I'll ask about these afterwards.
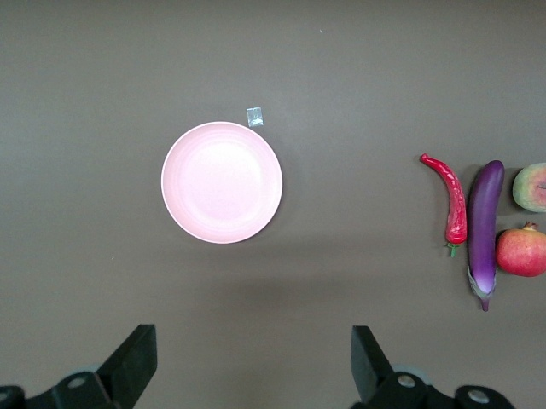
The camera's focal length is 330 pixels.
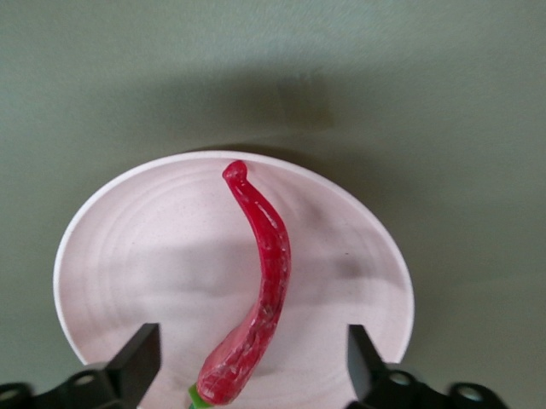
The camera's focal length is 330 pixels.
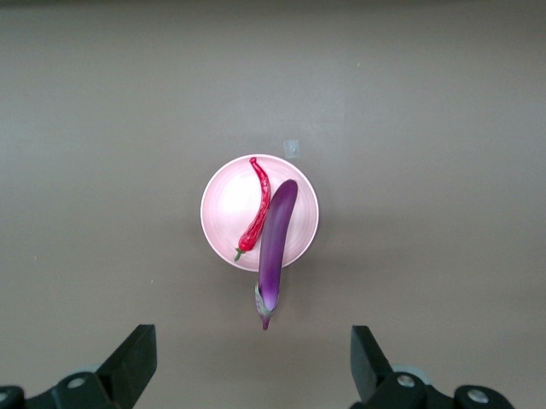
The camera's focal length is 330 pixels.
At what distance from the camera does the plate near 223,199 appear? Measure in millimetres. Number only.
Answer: 569
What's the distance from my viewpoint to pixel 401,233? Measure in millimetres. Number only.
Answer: 567
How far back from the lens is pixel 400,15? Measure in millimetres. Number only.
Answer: 522
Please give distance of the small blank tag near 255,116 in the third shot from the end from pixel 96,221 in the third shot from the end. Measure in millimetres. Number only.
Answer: 330
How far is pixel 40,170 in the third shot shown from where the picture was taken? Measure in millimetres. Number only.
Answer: 588
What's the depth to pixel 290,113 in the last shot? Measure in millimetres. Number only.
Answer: 551
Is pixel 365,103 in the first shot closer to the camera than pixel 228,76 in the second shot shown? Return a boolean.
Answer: false
